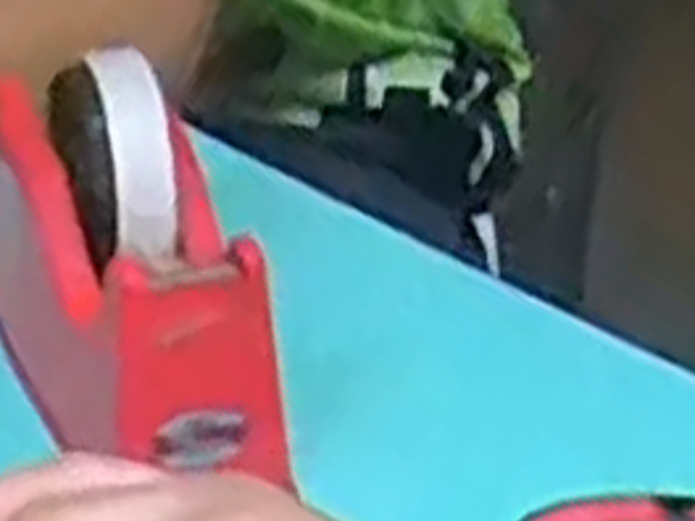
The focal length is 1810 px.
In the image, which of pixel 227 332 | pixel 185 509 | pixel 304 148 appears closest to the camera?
pixel 185 509

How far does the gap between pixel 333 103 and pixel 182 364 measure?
45.4cm

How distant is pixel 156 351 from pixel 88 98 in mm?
89

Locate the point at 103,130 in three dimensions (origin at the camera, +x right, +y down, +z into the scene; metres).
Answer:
(-0.073, -0.039, 0.542)

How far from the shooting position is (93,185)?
54.8 centimetres

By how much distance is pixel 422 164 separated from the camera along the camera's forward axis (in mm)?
998

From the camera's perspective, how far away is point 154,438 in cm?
51.6

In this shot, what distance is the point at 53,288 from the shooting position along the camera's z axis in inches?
22.26

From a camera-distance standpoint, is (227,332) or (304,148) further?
(304,148)

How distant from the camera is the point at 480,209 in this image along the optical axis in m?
1.057

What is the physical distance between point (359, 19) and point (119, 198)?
1.351ft

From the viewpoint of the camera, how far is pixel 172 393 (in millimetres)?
514

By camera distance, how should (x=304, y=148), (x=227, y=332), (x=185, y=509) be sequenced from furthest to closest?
(x=304, y=148)
(x=227, y=332)
(x=185, y=509)

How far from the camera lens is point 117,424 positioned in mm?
519

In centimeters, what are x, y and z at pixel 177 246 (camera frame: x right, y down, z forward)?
(-5.1, -0.4, 54.4)

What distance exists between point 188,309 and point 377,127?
473mm

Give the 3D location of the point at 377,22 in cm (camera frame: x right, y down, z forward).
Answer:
(1.5, -12.2, 94.1)

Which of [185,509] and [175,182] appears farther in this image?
[175,182]

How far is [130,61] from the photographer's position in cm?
55.0

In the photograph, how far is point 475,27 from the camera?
99.5 cm

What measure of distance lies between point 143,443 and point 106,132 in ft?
0.313

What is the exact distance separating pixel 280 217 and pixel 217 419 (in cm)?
18.5
